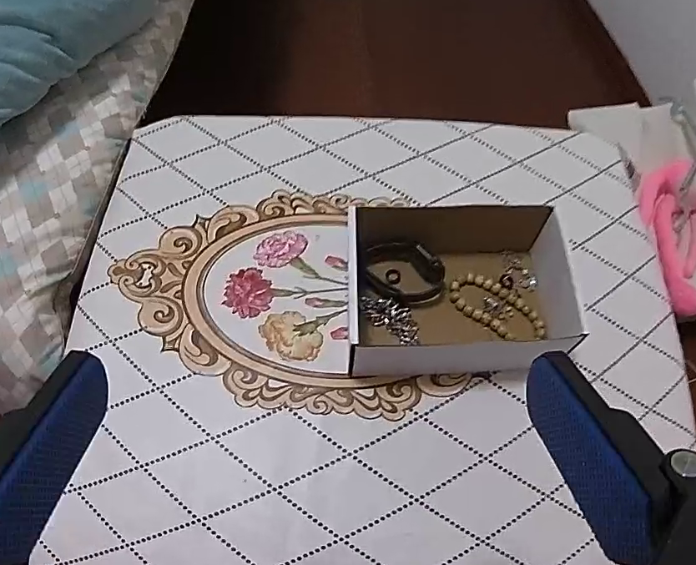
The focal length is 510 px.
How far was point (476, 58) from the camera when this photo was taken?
1.289m

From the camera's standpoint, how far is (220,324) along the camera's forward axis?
1.415ft

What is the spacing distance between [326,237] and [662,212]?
0.661m

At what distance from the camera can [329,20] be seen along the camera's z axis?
134.9cm

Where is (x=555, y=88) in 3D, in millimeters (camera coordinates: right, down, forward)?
(578, -508, 1246)

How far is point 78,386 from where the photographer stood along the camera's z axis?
0.312ft

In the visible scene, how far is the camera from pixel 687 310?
66.5 centimetres

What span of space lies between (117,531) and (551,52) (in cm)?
153.1

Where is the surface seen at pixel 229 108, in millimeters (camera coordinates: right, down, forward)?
(-288, -417, 1165)

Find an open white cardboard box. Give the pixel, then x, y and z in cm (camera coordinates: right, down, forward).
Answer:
[464,352], at (8.6, 5.3, 37.0)

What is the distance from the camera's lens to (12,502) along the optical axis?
2.60 inches

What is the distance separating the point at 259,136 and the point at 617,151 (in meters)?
0.423

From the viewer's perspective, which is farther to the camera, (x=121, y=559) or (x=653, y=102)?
(x=653, y=102)

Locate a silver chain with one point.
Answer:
(390, 315)

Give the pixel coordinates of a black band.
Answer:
(401, 265)

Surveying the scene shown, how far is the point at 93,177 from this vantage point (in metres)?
0.500

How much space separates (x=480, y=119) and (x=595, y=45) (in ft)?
1.925

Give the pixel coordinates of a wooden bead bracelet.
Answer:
[500, 300]

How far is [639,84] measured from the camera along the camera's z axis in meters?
1.148

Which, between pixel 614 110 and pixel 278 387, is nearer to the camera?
pixel 278 387

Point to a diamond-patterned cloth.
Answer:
(309, 513)

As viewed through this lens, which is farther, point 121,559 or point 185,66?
point 185,66
